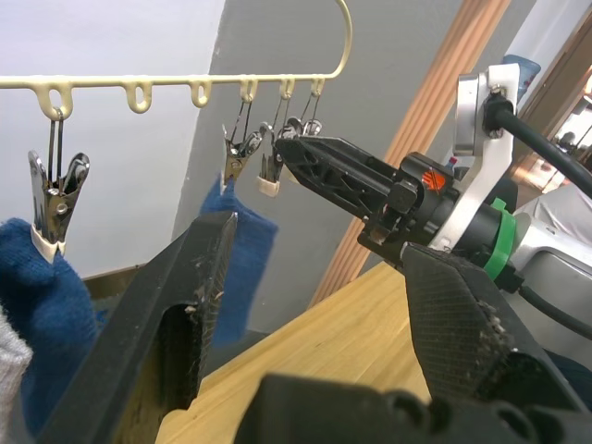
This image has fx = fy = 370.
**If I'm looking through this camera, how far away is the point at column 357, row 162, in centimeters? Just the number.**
20.1

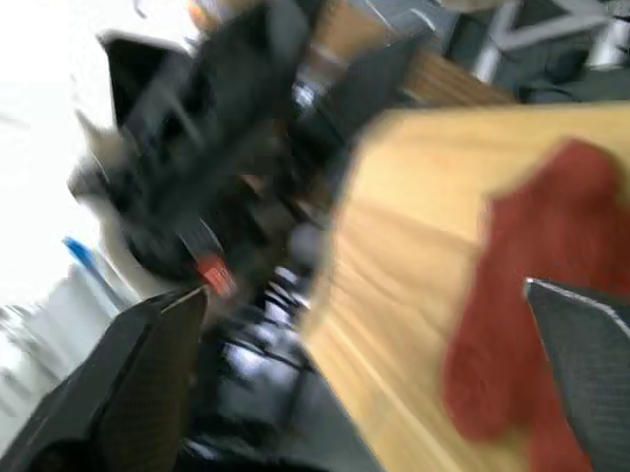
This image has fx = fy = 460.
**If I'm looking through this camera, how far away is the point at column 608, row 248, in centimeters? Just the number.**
25.0

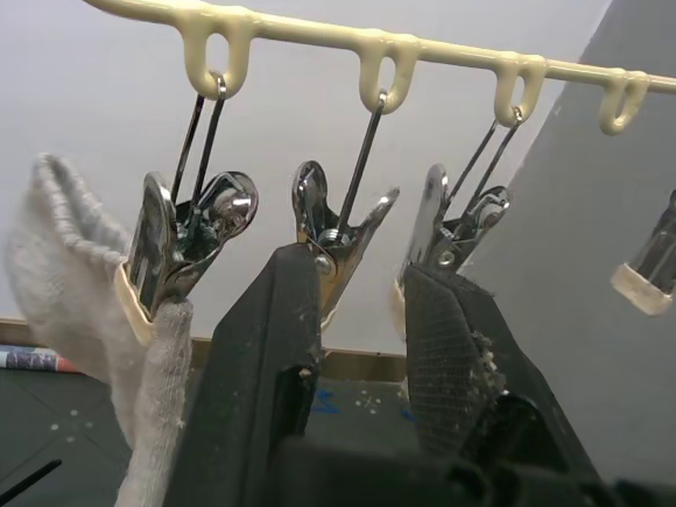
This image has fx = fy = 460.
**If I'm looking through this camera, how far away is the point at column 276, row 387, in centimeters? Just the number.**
6.3

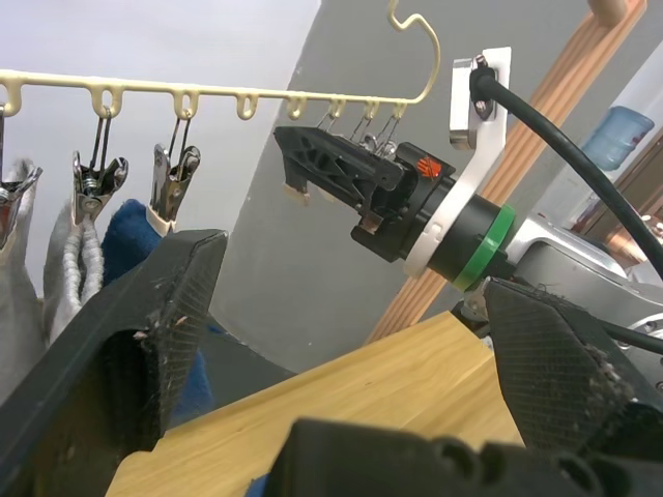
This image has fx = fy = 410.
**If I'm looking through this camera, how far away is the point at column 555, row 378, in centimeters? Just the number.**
7.5

